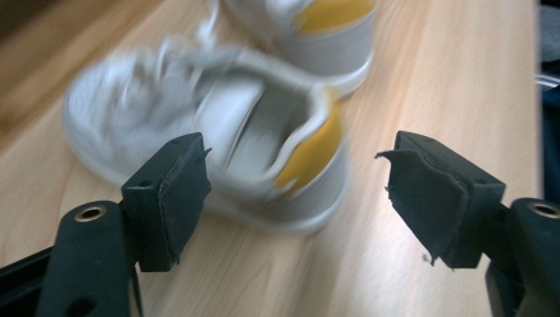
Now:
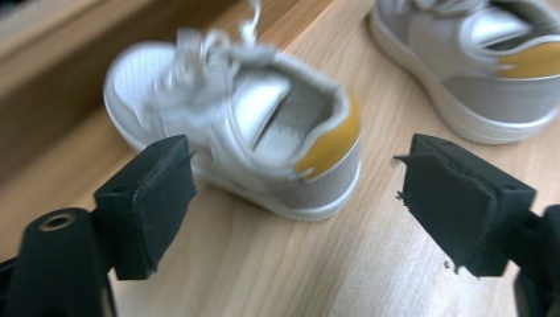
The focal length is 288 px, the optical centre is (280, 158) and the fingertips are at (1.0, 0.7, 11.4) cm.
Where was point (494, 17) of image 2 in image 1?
out of view
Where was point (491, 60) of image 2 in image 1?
[286, 22]
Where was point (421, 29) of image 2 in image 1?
[248, 1]
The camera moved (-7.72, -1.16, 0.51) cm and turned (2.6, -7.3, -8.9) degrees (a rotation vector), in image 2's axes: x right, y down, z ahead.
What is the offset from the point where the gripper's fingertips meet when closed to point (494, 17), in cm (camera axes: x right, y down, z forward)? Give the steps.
Same point in image 1: out of view, so can't triangulate
Estimated depth ≈ 16.7 cm
Right of the camera ≈ 12.6 cm
Down from the camera ≈ -8.3 cm
From the fingertips = (right, down, depth) - fingertips = (12.6, -8.3, 16.7) - (1.0, 0.7, 11.4) = (11.6, -9.0, 5.3) cm
Between the fingers? no
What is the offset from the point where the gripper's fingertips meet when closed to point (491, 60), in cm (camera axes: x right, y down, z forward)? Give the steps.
Same point in image 1: (286, 22)
Lens distortion: small
Without the rotation = (286, 22) rotated by (-2.6, 7.3, 8.9) degrees = (342, 41)
Parallax in x = 342 - 491 = -149 px
Pixels from centre = 342 - 280 = 62 px
Depth = (focal length · move right - pixels from centre · move ahead) / parallax = (288 · (-7.72) - 62 · 0.51) / (-149) = (-2223.36 - 31.62) / (-149) = -2254.98 / (-149) = 15.1 cm
Right of the camera ≈ 11.3 cm
Down from the camera ≈ -5.2 cm
From the fingertips = (right, down, depth) - fingertips = (11.3, -5.2, 15.1) - (1.0, 0.7, 11.4) = (10.3, -5.9, 3.7) cm
Between the fingers? no
